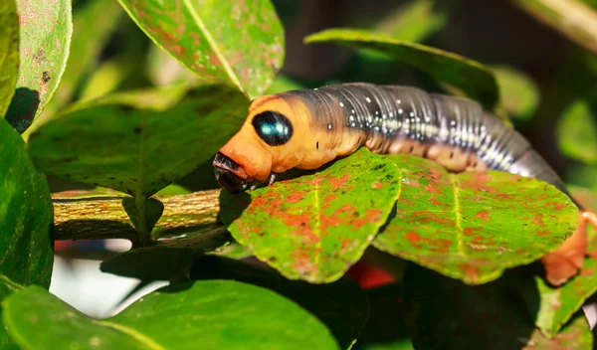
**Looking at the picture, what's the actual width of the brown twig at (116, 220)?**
about 0.8 cm

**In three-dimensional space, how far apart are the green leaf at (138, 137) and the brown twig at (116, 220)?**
about 3.9 cm

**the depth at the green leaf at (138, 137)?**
about 16.9 cm

